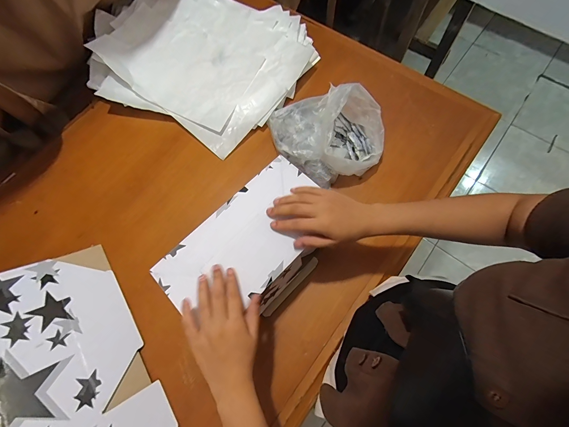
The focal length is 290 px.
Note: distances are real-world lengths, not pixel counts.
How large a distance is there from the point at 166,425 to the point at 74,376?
0.160 m

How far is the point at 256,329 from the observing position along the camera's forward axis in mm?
376

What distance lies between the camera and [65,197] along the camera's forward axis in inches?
23.35

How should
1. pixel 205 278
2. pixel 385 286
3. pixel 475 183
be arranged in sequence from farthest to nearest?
pixel 475 183 > pixel 385 286 > pixel 205 278

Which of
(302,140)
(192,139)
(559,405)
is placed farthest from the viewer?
(192,139)

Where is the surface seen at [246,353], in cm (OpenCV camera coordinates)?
(-4.7, 17.6, 35.8)

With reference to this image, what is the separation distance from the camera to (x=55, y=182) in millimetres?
606

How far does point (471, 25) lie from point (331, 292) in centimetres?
175.1

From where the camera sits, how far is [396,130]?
2.001 ft

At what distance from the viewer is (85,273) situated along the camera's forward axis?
52.5cm

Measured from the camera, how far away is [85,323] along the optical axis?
18.94 inches

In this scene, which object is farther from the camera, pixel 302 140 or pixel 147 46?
pixel 147 46

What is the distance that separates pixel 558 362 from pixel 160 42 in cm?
83.5

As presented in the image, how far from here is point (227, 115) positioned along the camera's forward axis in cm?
62.1

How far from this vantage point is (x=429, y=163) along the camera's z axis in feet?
1.930

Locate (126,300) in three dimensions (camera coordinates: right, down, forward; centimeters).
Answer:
(-29.1, 16.1, 52.5)

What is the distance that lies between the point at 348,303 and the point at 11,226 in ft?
2.244

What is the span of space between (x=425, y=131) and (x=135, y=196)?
0.627 metres

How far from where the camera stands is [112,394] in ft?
1.462

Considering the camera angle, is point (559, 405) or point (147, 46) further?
point (147, 46)

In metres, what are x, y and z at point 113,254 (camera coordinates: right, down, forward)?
(-0.332, 0.081, 0.555)

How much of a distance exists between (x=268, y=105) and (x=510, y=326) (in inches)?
22.56

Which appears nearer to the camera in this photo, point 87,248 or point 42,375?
point 42,375
